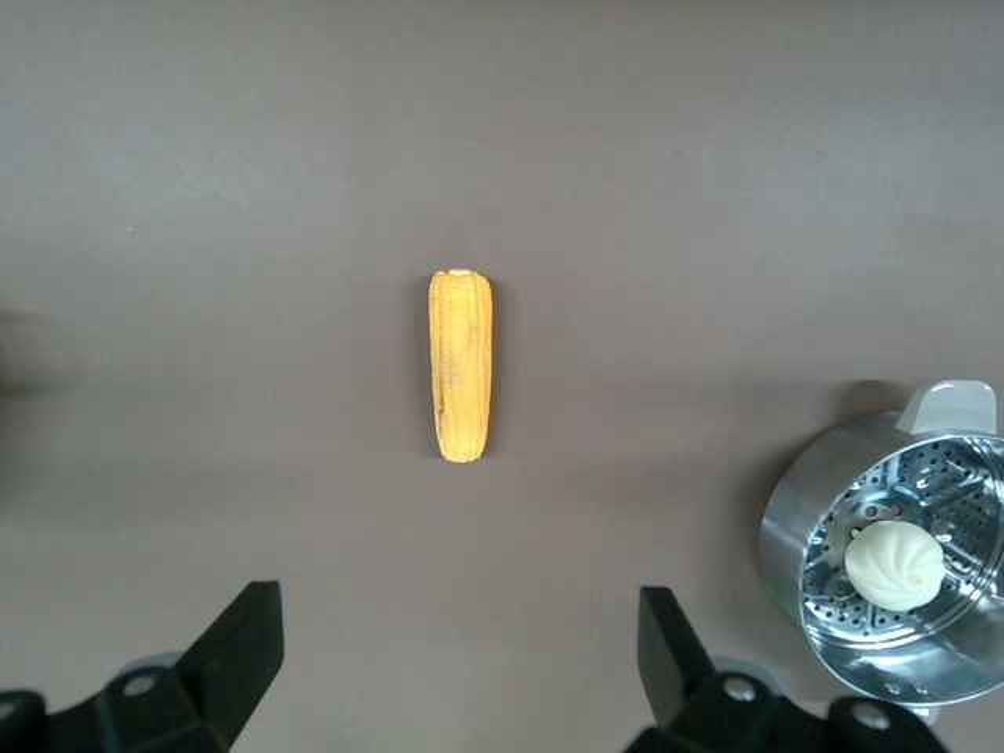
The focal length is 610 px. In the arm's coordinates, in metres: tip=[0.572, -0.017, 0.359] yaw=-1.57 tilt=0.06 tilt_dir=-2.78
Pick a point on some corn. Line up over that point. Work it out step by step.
Corn: at (458, 291)
Spot straight below the gripper: (479, 386)
Error right in the image ≈ -0.015 m
Error up in the image ≈ 0.075 m
Image right, in the arm's axes = (cos(yaw), sin(yaw)) = (cos(-1.57), sin(-1.57)) = (0.001, -1.000)
Image up, in the arm's axes = (-sin(yaw), cos(yaw)) = (1.000, 0.001)
Move = error right × image right + error up × image up = -0.015 × (0.001, -1.000) + 0.075 × (1.000, 0.001) = (0.075, 0.015) m
Goal = tip + move = (0.572, -0.017) + (0.075, 0.015) = (0.647, -0.002) m
Length of the move = √(0.075² + 0.015²) = 0.076 m
Already lined up (within 0.02 m)? 0.076 ≥ 0.02, so no
